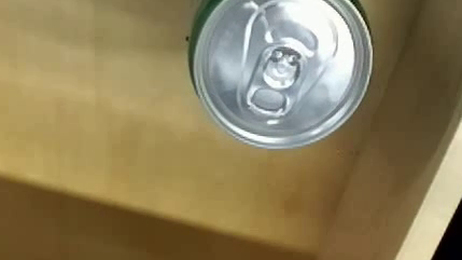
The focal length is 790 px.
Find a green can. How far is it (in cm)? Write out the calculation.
Location: (279, 31)
Edge pixels: (193, 28), (370, 40)
Span in pixels = √((370 - 193)² + (40 - 28)²) = 177 px
True span ≈ 5.1 cm
Distance from the camera = focal length × true span / span in pixels = 790 × 5.1 / 177 = 22.8 cm
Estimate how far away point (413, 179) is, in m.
0.281
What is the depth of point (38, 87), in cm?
35.0
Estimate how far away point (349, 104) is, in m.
0.238
